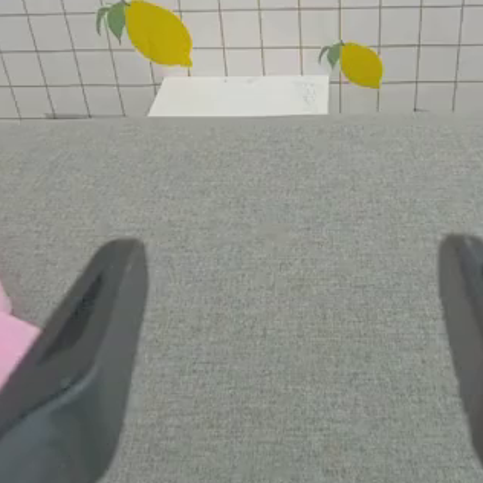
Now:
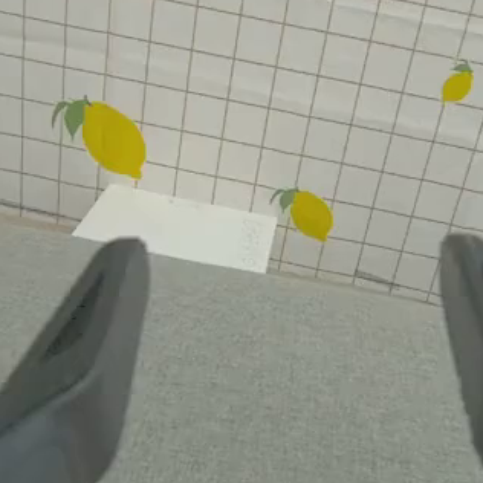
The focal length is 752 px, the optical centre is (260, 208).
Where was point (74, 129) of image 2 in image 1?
[119, 32]
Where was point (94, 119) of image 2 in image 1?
[135, 18]
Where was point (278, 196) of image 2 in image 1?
[326, 54]
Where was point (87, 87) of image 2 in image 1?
out of view
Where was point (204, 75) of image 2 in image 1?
out of view
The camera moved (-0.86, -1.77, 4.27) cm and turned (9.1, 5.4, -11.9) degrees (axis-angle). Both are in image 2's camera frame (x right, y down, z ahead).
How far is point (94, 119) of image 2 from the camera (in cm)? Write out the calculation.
Same point in image 1: (135, 18)
Lens distortion: small
With the camera's turn undone = (135, 18) rotated by (-9.1, -5.4, 11.9) degrees = (96, 110)
Shift in y = 110 - 119 = -9 px, too small to triangulate
Depth ≈ 91.2 cm
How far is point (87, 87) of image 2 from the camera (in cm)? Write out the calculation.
Same point in image 1: out of view, so can't triangulate
Depth ≈ 89.5 cm
